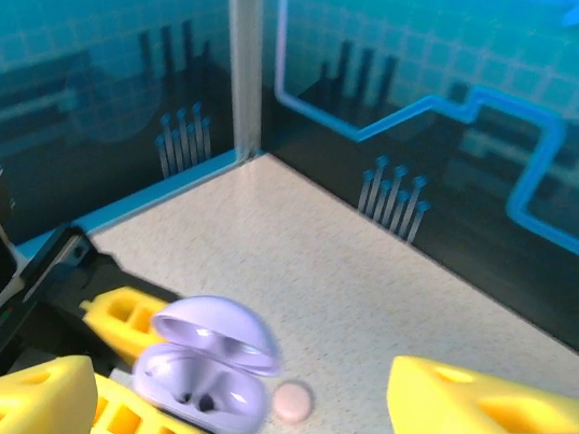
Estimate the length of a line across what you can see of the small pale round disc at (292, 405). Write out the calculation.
Actual size ≈ 4.8 cm
Endpoints: (292, 381), (292, 422)
Size in pixels = 422 - 381 = 41 px
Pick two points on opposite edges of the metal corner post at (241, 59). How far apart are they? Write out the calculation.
Actual size ≈ 6.1 cm
Endpoints: (231, 59), (261, 59)
Size in pixels = 261 - 231 = 30 px
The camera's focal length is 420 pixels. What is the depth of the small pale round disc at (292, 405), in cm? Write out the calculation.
Distance from the camera = focal length × actual size / size in pixels = 420 × 4.8 / 41 = 49.2 cm
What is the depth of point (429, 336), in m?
0.603
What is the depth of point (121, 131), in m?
0.790
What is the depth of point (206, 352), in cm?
15.1
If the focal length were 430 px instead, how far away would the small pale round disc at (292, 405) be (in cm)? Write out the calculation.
Distance from the camera = focal length × actual size / size in pixels = 430 × 4.8 / 41 = 50.3 cm
